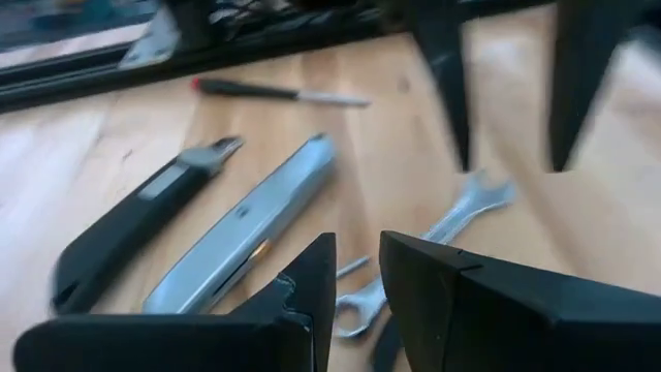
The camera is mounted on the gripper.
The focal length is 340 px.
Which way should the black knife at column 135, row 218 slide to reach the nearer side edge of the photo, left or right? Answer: Left.
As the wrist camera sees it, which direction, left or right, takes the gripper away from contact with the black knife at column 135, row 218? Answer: Right.
